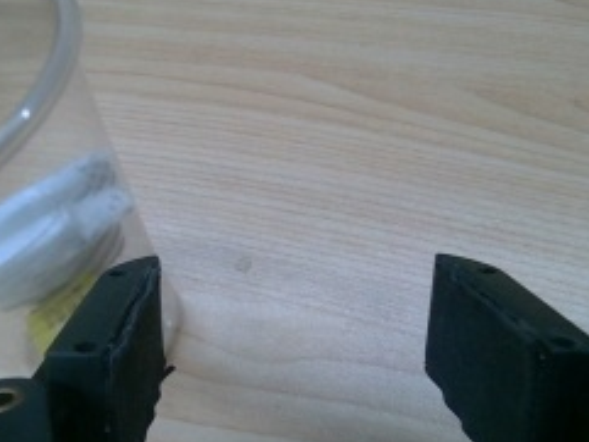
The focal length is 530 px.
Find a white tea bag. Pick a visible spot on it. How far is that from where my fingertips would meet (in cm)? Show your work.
Where the fingertips would meet: pixel (292, 297), depth ≈ 11.2 cm
White tea bag: pixel (40, 233), depth ≈ 11.5 cm
Ahead = object depth − fingertip depth = 11.5 − 11.2 = 0.3 cm
Right of the fingertips ≈ -5.4 cm
Down from the fingertips ≈ -1.4 cm
Straight-line distance = √(ahead² + right² + down²) = √(0.3² + (-5.4)² + (-1.4)²) = 5.6 cm
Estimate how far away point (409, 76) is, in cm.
19.4
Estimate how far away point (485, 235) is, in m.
0.155
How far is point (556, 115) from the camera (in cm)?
17.3
